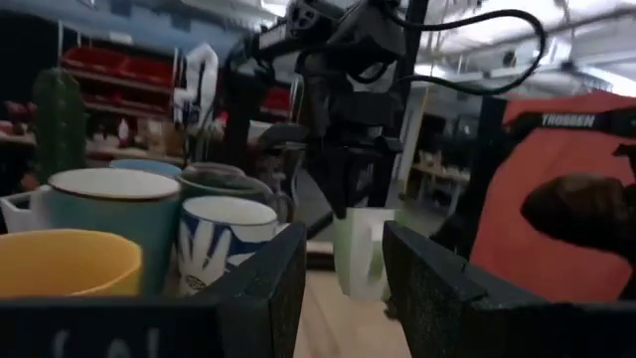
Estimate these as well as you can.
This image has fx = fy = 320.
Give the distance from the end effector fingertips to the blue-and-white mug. 16.0 cm
